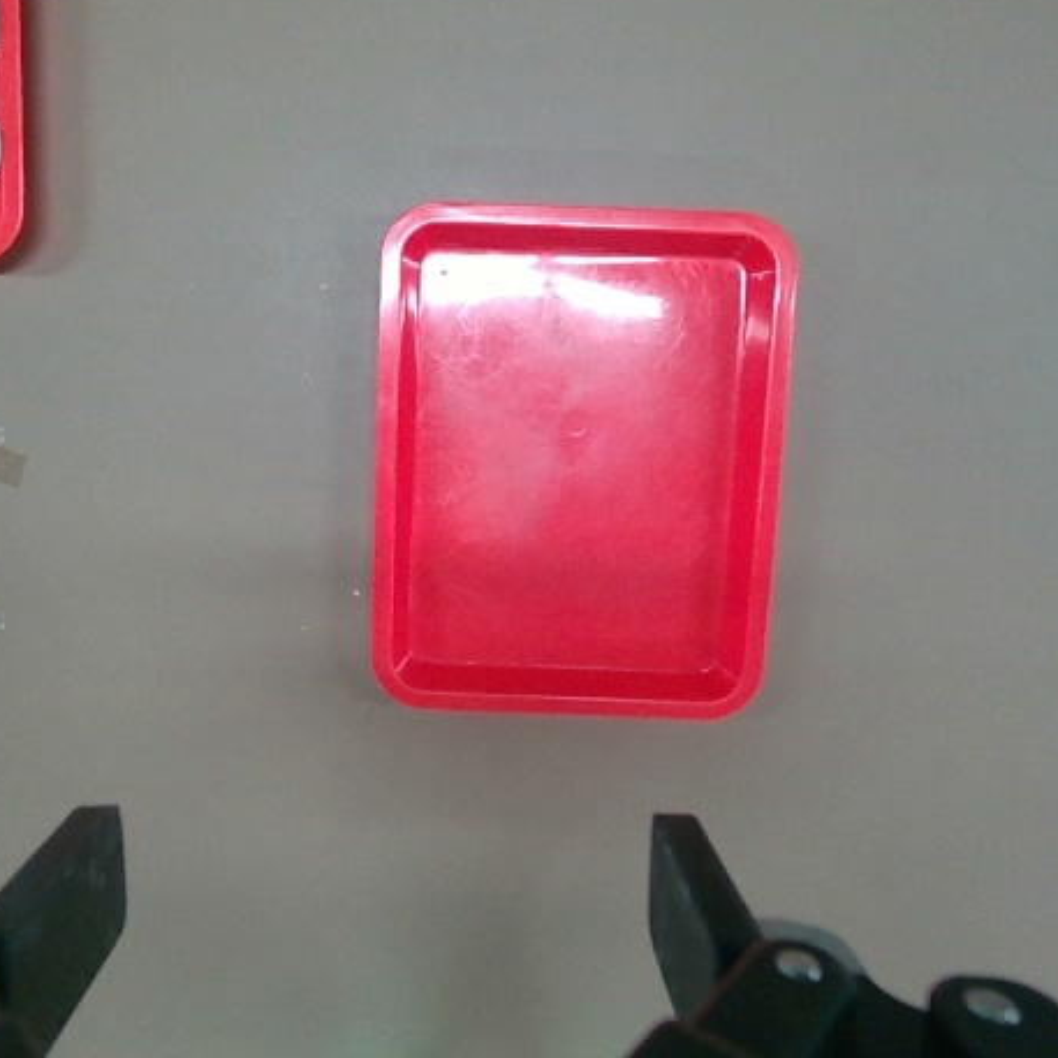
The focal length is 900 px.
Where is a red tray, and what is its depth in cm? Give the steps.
Pixel: (579, 491)
Opposite edges: (572, 714), (591, 210)
Apparent size = √((591 - 572)² + (714 - 210)²) = 504 px
True size ≈ 33.0 cm
Depth = focal length × true size / apparent size = 900 × 33.0 / 504 = 58.9 cm
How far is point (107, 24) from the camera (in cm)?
58.2
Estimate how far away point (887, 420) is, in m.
0.604
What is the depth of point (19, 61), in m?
0.562
